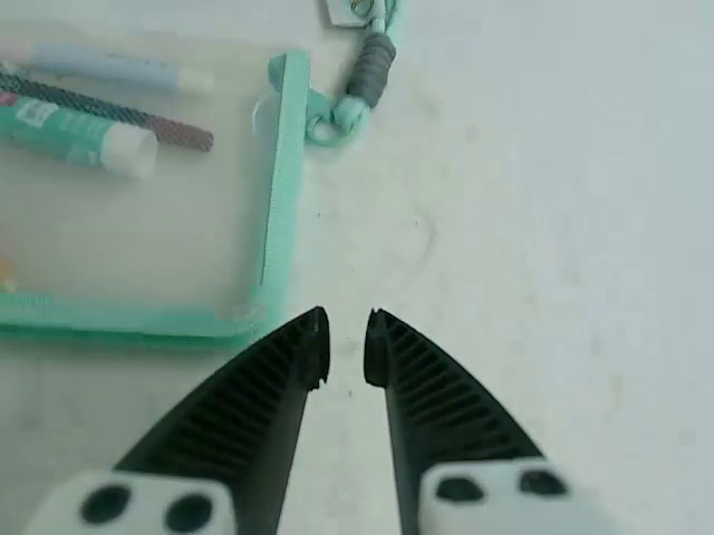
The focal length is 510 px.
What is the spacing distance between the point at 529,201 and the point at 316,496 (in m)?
0.166

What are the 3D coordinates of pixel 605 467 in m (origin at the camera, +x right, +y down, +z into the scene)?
(0.103, 0.084, 0.207)

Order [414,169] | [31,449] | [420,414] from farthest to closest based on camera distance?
[414,169]
[31,449]
[420,414]

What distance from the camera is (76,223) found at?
0.215 metres

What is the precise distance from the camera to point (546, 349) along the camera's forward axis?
0.222m

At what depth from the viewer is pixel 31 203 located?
0.215 meters

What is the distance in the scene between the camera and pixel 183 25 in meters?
0.265

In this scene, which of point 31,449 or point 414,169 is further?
point 414,169

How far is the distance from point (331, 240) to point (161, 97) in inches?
4.31

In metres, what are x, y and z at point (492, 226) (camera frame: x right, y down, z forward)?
(0.068, -0.016, 0.243)

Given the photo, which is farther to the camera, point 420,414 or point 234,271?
point 234,271

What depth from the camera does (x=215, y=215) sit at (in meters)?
0.225

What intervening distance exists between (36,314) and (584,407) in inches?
8.65

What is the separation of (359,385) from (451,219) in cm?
9.1

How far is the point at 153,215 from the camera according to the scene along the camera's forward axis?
0.223m

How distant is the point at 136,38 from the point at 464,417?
0.252m

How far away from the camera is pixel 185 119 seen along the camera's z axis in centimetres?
24.4

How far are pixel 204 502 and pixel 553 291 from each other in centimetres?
19.4

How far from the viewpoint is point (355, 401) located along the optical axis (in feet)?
0.671

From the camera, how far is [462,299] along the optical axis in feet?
0.744

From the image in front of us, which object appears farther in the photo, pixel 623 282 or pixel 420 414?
pixel 623 282

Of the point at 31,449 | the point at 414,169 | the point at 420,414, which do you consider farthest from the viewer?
the point at 414,169

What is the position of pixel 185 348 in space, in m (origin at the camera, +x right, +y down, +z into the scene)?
(-0.066, 0.035, 0.202)
